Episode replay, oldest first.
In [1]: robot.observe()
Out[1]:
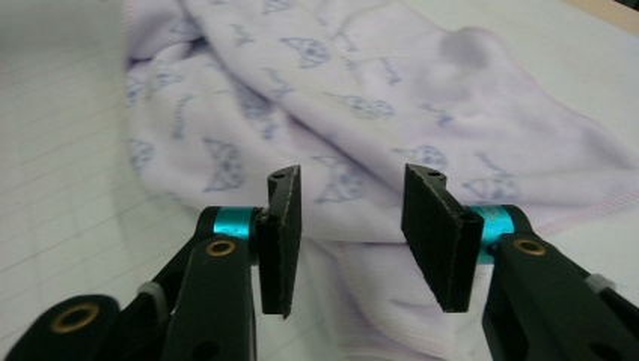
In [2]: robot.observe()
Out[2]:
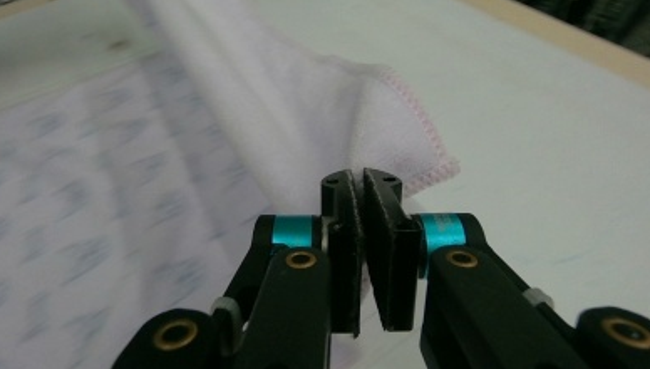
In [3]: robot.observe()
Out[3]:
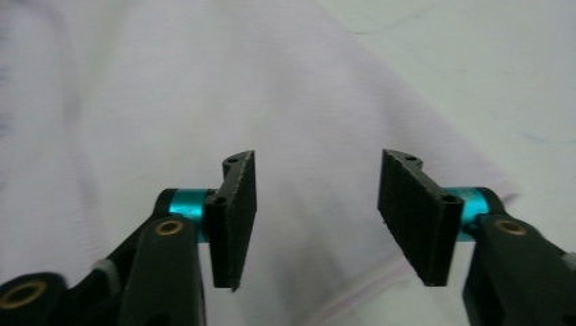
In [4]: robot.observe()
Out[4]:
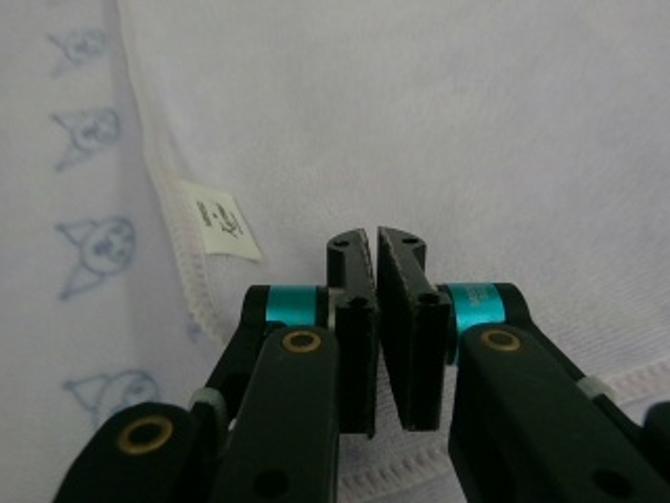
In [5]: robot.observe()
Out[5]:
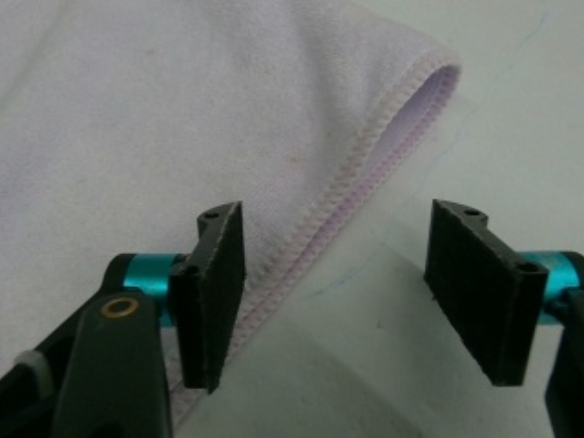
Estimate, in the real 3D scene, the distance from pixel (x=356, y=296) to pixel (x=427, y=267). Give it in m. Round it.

0.02 m

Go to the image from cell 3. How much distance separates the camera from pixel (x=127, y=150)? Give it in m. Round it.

0.18 m

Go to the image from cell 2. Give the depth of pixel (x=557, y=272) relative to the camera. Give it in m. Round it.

0.20 m

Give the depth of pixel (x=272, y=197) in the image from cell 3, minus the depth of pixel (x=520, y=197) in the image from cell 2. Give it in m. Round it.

-0.08 m

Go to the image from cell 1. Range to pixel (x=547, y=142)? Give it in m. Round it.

0.21 m

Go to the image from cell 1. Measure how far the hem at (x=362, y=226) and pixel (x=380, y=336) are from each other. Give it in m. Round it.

0.05 m

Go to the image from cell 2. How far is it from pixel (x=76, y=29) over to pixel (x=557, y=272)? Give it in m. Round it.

0.52 m

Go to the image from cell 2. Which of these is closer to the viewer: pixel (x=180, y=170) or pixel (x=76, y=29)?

pixel (x=180, y=170)

